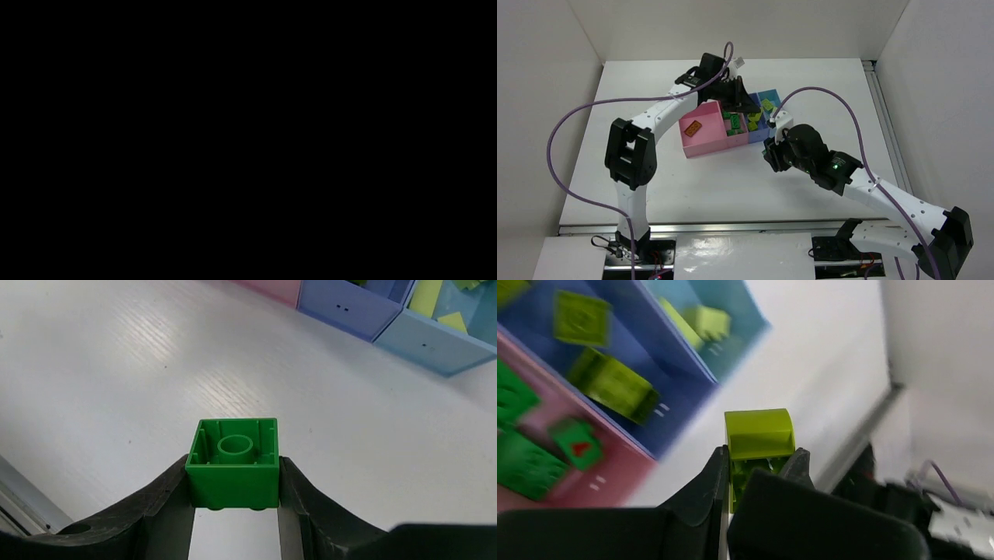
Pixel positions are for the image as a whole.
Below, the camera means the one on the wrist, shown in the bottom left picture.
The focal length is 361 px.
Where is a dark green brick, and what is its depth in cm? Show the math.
Pixel: (234, 460)
Opposite edges: (232, 419), (232, 506)
Size in the image = 506 - 419 = 87 px
Physical size ≈ 3.5 cm
Depth = focal length · physical size / size in the image = 361 · 3.5 / 87 = 14.5 cm
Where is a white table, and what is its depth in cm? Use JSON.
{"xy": [87, 365], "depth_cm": 33.2}
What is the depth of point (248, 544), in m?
0.307
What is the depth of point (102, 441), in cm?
32.3
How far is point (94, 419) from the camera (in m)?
0.326
